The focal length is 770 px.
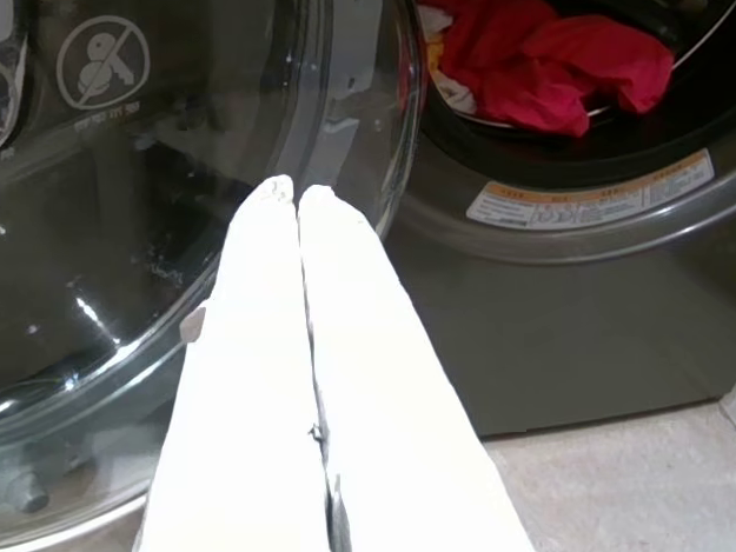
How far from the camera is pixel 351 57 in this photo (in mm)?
466

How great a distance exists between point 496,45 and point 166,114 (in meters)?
0.479

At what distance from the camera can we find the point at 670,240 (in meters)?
0.793

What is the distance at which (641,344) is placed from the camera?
2.935 feet

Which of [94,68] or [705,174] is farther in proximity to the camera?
[705,174]

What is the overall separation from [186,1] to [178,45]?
23 millimetres

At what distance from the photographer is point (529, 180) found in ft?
2.424

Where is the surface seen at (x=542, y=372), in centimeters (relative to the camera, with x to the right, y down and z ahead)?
(17.9, 10.3, 87.2)

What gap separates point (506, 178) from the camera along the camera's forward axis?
726mm

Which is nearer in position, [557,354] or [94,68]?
[94,68]

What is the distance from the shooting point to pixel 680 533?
35.24 inches

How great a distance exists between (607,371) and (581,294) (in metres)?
0.147

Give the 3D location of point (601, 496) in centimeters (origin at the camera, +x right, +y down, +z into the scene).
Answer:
(25.0, 24.3, 91.4)

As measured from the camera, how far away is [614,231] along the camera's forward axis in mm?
776

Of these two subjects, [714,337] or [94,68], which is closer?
[94,68]

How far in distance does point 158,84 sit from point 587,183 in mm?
475

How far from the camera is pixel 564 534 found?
86.8cm

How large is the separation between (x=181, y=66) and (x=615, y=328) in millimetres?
596

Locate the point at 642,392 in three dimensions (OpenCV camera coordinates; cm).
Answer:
(30.6, 13.3, 95.8)

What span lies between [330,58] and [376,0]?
0.049 metres

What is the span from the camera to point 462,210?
71.4 centimetres
